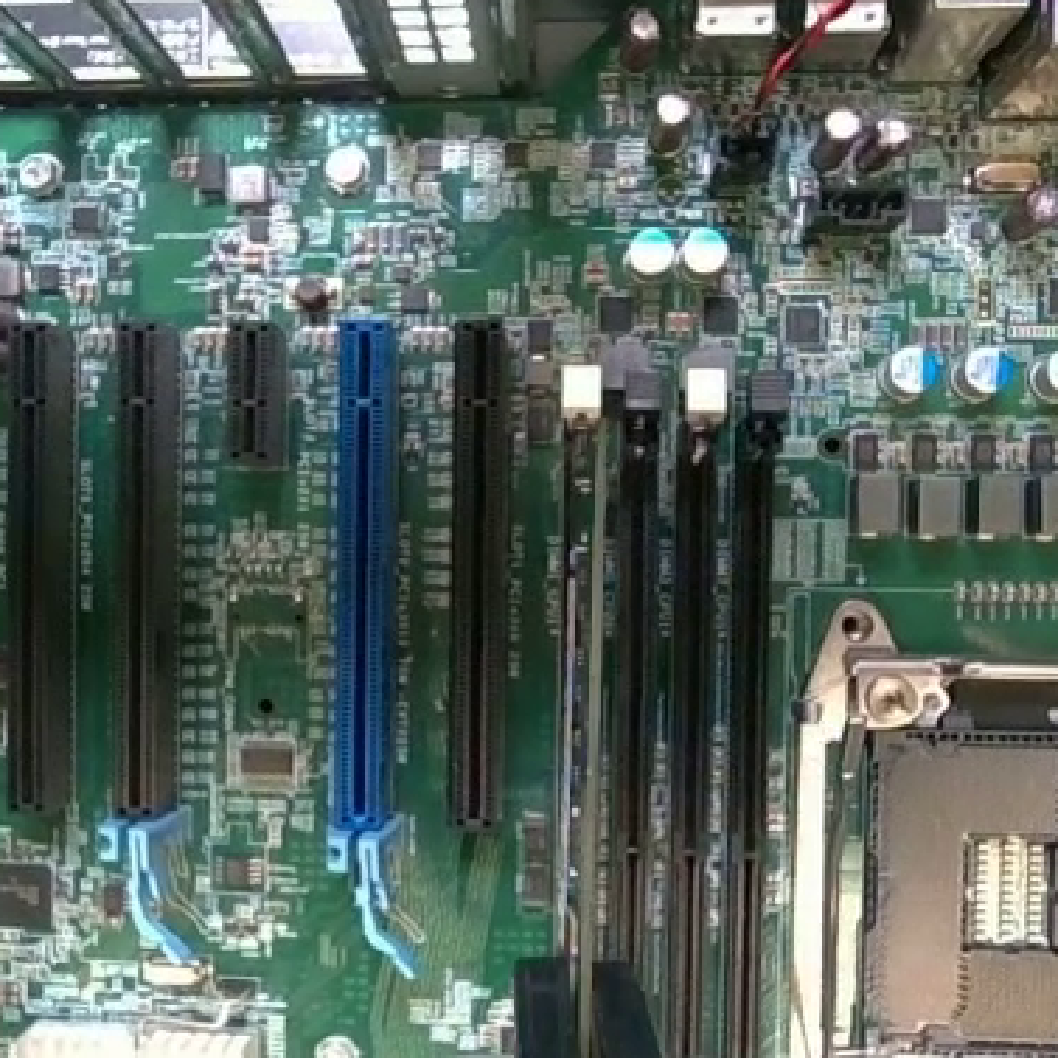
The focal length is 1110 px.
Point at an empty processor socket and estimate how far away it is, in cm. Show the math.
Pixel: (1011, 874)
Opposite edges: (1007, 1052), (1015, 733)
Size in pixels = sqrt((1015 - 1007)**2 + (1052 - 733)**2) = 319 px
Actual size ~ 5.8 cm
Distance from the camera = focal length * actual size / size in pixels = 1110 * 5.8 / 319 = 20.2 cm
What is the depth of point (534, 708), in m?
0.20
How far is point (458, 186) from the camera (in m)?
0.20
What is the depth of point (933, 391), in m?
0.20
